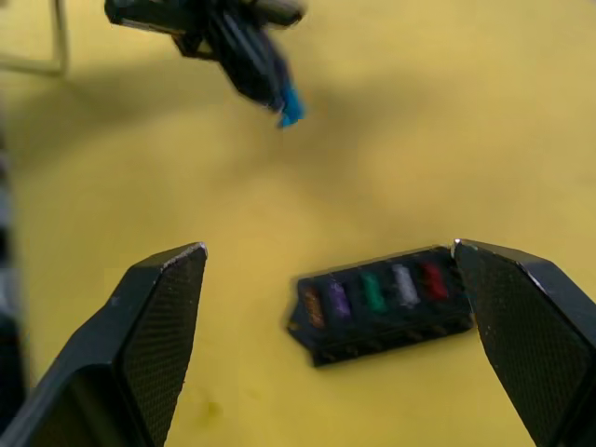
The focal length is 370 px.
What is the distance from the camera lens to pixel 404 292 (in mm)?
185

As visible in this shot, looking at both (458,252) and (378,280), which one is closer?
(458,252)

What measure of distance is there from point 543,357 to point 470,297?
3.1 cm

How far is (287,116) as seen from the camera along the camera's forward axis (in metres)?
0.206

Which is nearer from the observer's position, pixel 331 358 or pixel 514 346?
pixel 514 346

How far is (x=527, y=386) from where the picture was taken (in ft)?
0.238

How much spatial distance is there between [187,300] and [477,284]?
72mm

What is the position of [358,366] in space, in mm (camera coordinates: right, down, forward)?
(32, 81, 204)

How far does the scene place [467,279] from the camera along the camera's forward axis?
0.100m

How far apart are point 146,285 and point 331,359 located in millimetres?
145

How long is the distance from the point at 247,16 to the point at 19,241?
21.3 centimetres

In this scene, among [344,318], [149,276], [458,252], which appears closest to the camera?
[149,276]

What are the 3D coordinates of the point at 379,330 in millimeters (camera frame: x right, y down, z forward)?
(39, 55, 183)

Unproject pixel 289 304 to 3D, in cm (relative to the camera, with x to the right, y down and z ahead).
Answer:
(-0.6, 5.0, 22.0)

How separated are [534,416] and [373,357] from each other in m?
0.141

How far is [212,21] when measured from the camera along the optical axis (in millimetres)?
202

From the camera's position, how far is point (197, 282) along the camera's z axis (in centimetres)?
9.9

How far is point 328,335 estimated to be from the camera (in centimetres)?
18.2

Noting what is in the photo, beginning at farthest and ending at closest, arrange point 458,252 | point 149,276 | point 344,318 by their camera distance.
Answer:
point 344,318 > point 458,252 > point 149,276

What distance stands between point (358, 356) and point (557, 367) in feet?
0.453

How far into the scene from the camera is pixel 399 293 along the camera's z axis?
0.609 feet

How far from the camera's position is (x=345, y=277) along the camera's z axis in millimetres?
194

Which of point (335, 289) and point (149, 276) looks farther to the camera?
point (335, 289)
